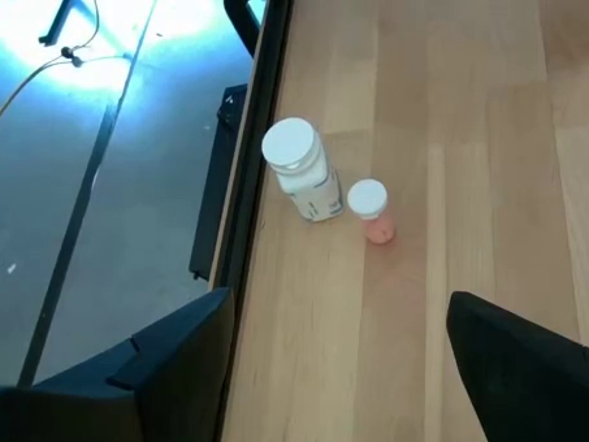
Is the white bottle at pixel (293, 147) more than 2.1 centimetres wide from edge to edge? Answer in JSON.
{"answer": true}
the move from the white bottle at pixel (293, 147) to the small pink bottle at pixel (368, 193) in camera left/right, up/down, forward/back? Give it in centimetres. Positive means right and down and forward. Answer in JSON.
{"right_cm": 5.1, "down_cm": 3.2, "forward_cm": -0.7}
